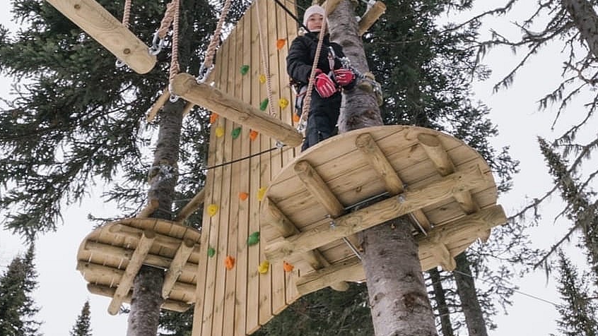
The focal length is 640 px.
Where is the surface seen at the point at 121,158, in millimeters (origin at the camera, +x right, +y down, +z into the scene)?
(-2331, -142, 8307)

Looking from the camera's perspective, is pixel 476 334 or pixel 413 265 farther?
pixel 476 334

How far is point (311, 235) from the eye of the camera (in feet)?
11.9

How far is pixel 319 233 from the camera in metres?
3.60

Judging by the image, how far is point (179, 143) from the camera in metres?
7.56

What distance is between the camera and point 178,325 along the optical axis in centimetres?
1042

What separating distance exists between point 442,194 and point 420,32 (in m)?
5.48

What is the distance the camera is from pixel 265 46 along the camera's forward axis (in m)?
5.82

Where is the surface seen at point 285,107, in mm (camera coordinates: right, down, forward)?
(-118, -502, 5166)

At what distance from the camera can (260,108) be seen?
5.62 meters

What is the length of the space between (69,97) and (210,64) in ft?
12.6

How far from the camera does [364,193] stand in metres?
3.50

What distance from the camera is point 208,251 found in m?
5.47

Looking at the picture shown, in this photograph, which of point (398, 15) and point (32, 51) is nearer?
point (32, 51)

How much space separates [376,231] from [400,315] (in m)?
0.52

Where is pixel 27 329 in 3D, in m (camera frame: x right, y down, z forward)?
(-6.67, 3.90, 16.00)

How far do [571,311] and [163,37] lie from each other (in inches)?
590

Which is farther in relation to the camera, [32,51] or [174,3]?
[32,51]

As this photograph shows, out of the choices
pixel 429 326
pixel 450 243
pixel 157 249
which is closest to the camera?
pixel 429 326

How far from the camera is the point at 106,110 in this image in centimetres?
801

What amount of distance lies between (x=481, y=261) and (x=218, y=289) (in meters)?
5.29

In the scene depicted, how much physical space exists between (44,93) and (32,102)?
170 mm

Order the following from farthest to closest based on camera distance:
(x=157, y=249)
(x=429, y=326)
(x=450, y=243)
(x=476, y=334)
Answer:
(x=476, y=334) → (x=157, y=249) → (x=450, y=243) → (x=429, y=326)
